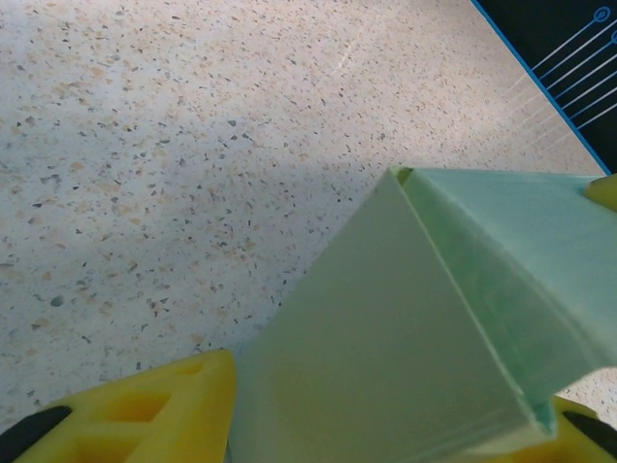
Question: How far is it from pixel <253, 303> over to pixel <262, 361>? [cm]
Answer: Approx. 4.5 cm

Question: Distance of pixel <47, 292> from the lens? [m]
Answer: Approx. 0.114 m

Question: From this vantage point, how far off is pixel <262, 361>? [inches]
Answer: Approx. 4.1 in

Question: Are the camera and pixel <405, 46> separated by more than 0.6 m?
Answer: No

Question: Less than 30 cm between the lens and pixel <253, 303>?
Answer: Yes

